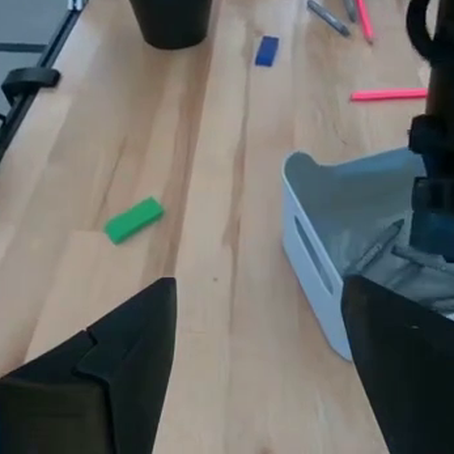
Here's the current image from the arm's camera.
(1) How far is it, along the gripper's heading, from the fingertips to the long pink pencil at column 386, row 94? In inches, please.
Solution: about 14 in
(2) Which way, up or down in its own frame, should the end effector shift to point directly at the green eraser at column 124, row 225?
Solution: down
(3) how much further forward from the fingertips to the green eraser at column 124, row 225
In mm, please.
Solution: about 228 mm
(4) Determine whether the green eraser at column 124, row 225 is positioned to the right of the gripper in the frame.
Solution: no
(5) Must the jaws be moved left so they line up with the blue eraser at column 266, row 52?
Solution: no
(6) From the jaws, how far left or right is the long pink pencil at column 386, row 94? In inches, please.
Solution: 7 in right
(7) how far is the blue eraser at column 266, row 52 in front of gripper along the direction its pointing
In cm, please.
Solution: about 43 cm
